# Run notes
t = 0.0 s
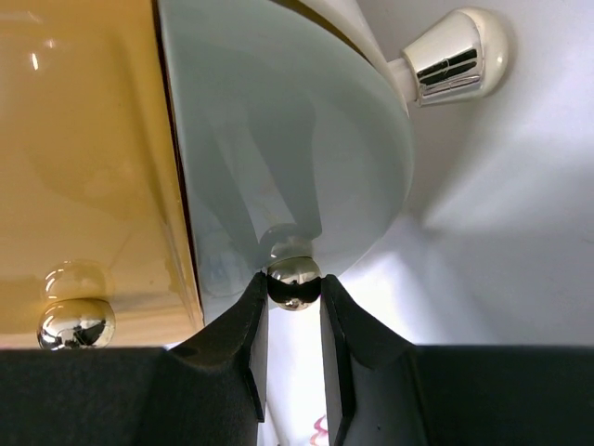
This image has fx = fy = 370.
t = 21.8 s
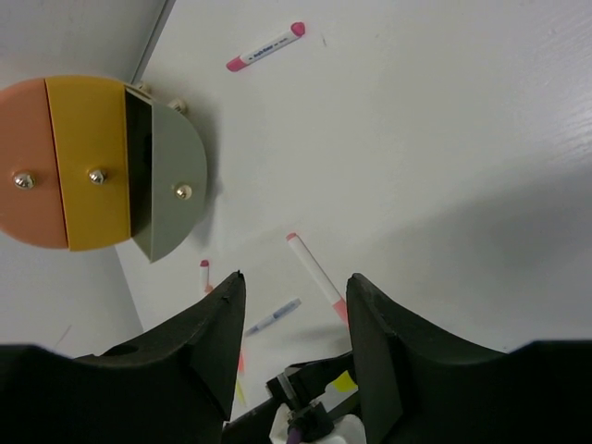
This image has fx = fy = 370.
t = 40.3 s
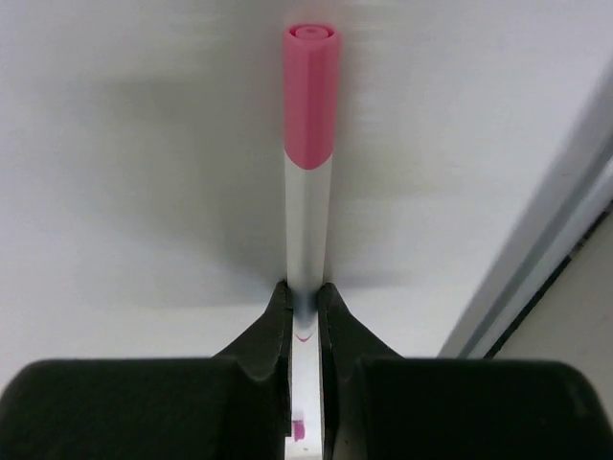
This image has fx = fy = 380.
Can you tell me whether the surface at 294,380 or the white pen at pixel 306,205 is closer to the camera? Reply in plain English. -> Between the surface at 294,380 and the white pen at pixel 306,205, the lens is nearest to the white pen at pixel 306,205.
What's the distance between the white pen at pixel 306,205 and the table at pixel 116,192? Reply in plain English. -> From the white pen at pixel 306,205 to the table at pixel 116,192 it is 56 millimeters.
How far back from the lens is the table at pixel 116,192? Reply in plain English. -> The camera sees the table at pixel 116,192 at a depth of 110 millimeters.
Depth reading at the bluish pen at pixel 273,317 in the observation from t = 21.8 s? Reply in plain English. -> Judging by eye, the bluish pen at pixel 273,317 in the observation from t = 21.8 s is 478 millimeters from the camera.
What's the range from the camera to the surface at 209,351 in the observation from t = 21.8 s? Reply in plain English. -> Relative to the camera, the surface at 209,351 in the observation from t = 21.8 s sits at a depth of 87 millimeters.
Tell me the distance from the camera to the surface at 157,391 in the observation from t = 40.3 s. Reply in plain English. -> The distance between the camera and the surface at 157,391 in the observation from t = 40.3 s comes out to 32 millimeters.
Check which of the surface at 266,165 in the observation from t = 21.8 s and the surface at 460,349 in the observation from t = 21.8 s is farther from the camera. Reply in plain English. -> Comparing the surface at 460,349 in the observation from t = 21.8 s and the surface at 266,165 in the observation from t = 21.8 s, the more distant object is the surface at 266,165 in the observation from t = 21.8 s.
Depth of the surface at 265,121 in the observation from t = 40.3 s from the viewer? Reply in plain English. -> The distance between the lens and the surface at 265,121 in the observation from t = 40.3 s is 97 millimeters.
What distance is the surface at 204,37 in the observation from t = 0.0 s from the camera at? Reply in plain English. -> The distance between the camera and the surface at 204,37 in the observation from t = 0.0 s comes out to 67 millimeters.
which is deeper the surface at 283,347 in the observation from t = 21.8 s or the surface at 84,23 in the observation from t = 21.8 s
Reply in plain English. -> Depth comparison of the surface at 283,347 in the observation from t = 21.8 s and the surface at 84,23 in the observation from t = 21.8 s: the farther is the surface at 84,23 in the observation from t = 21.8 s.
